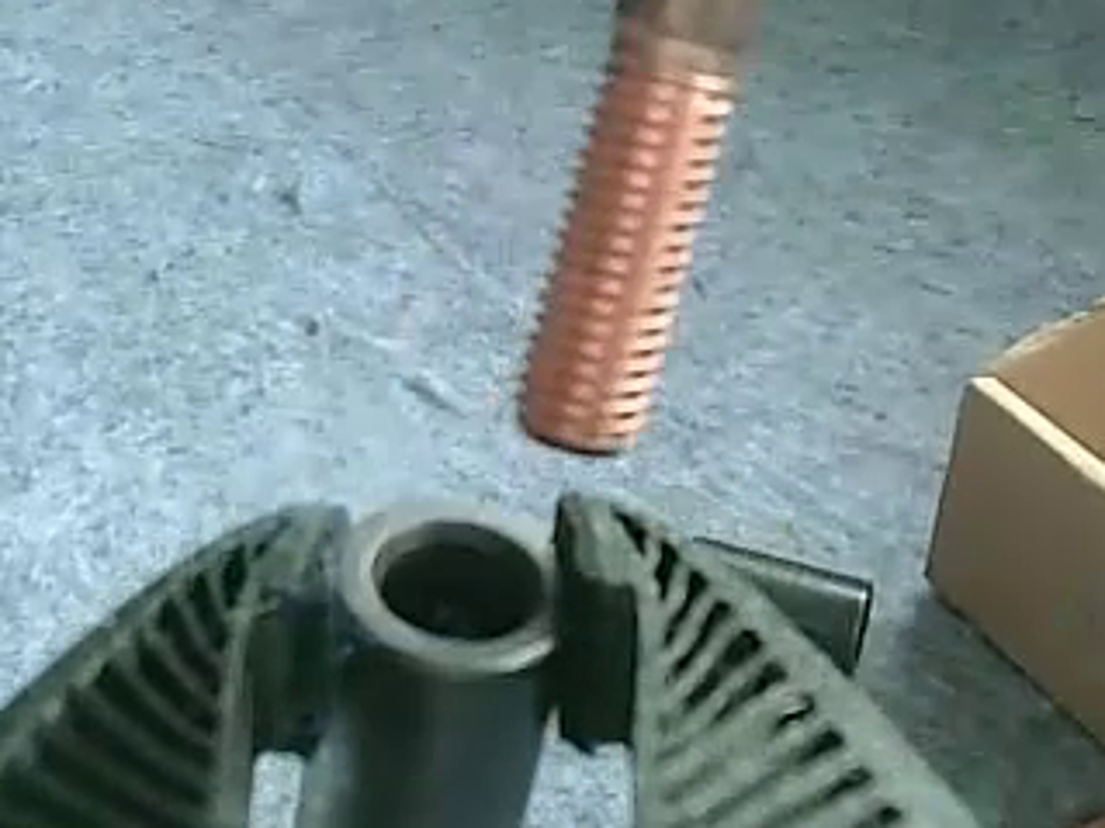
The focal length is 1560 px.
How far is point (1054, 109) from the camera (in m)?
0.45
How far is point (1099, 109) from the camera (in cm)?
44.5
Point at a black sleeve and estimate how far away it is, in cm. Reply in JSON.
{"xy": [427, 760], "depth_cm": 11.4}
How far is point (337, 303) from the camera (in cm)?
37.3
